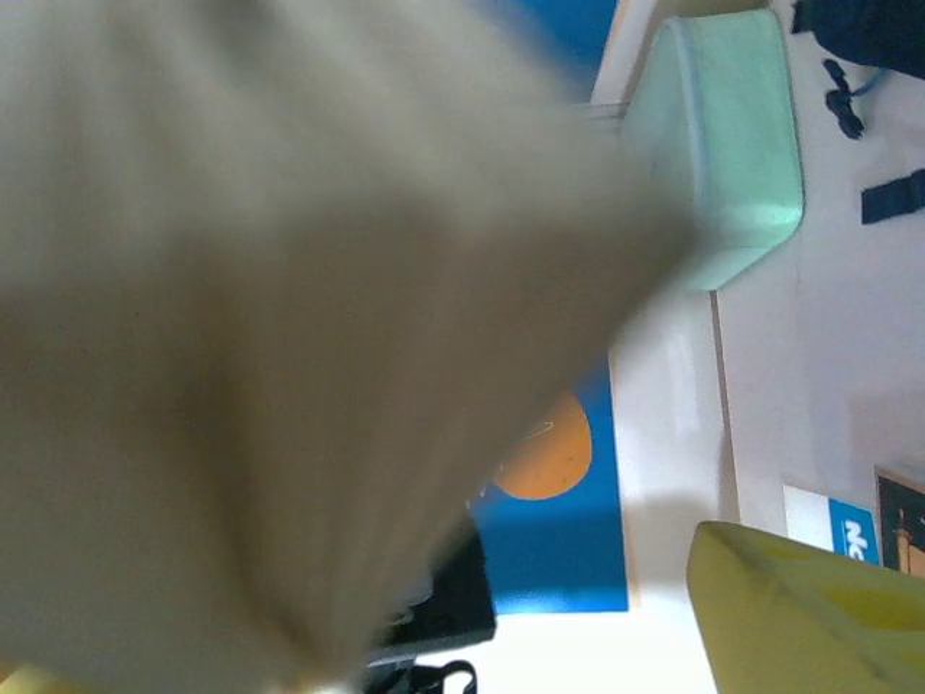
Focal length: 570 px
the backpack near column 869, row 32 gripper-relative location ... 256 millimetres to the right / 92 millimetres up / 342 millimetres forward
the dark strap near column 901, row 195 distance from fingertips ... 415 millimetres
